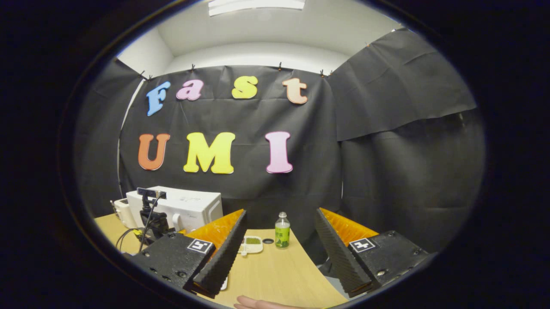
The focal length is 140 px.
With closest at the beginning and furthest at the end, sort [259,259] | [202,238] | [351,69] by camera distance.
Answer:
1. [202,238]
2. [259,259]
3. [351,69]

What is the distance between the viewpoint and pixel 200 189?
775 mm

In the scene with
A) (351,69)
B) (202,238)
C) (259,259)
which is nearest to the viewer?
(202,238)

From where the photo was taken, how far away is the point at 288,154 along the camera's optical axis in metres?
0.865

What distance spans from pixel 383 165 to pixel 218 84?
126.6 centimetres

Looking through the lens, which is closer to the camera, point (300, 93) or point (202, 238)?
point (202, 238)

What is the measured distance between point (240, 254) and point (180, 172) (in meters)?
0.700

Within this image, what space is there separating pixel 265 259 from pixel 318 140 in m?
0.856

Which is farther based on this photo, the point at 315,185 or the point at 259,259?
the point at 315,185

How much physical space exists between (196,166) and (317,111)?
959mm

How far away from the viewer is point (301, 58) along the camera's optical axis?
1190 millimetres

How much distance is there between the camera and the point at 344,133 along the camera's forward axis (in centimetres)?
83.1

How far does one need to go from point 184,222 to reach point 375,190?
89.9cm

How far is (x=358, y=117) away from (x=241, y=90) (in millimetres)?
840

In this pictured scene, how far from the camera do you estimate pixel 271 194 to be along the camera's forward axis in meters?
0.828

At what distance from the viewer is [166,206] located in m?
0.365

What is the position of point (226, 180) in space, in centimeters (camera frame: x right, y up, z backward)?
(-31.2, -16.9, -80.6)

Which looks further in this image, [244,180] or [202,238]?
[244,180]

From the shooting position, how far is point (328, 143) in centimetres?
90.5

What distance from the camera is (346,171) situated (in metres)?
0.815

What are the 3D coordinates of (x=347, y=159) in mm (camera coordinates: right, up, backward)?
(461, -21, -805)

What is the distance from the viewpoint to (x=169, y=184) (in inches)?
28.58

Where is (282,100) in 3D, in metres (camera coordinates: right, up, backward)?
(0.039, 0.465, -0.921)
